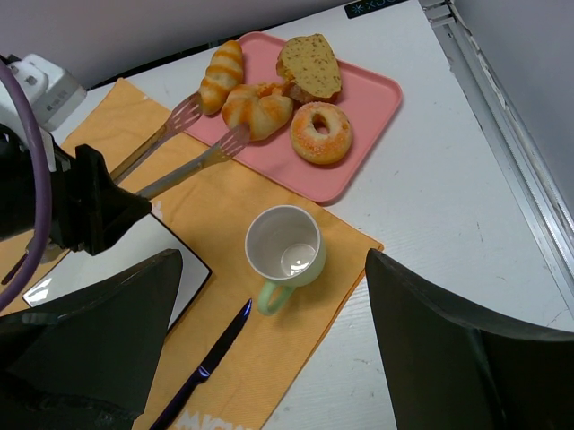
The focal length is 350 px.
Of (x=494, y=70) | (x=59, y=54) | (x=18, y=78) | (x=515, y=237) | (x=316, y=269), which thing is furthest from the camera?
(x=59, y=54)

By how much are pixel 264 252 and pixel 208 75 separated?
1.051 feet

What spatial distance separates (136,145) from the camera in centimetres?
58.8

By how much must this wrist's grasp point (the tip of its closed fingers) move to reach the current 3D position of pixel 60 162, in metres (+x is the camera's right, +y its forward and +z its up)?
(-0.167, 0.117, 0.061)

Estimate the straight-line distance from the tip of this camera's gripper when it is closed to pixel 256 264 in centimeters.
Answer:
23.1

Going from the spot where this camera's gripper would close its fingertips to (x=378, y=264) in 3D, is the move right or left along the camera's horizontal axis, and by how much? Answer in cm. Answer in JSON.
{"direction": "right", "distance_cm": 4.1}

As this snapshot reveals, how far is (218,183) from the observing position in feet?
1.73

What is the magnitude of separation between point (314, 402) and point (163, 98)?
53.4cm

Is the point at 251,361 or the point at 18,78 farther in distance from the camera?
the point at 251,361

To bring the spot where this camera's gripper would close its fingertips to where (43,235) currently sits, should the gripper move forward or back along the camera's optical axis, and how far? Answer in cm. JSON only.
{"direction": "forward", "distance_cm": 7.9}

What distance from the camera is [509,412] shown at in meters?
0.06

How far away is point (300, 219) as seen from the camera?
0.40 metres

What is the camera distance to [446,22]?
0.56 m

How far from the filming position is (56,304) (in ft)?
0.29

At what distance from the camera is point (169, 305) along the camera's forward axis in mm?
137

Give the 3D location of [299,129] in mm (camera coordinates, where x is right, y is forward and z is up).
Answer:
(16, 486, 126)

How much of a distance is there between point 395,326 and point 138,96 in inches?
25.55

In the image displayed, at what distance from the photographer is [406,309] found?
0.10 meters

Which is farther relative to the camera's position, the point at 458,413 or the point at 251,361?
the point at 251,361

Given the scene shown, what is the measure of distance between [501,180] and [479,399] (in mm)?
446

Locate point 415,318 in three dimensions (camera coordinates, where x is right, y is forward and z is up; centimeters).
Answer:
(3.5, 9.6, -2.7)

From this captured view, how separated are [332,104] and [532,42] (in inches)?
10.11

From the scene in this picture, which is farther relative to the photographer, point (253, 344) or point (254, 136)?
point (254, 136)

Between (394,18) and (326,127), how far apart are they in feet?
0.75

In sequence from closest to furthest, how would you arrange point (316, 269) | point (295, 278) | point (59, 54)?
point (295, 278)
point (316, 269)
point (59, 54)

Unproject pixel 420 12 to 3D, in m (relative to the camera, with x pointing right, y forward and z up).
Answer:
(0.212, 0.554, 0.331)

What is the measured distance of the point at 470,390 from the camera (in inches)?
2.70
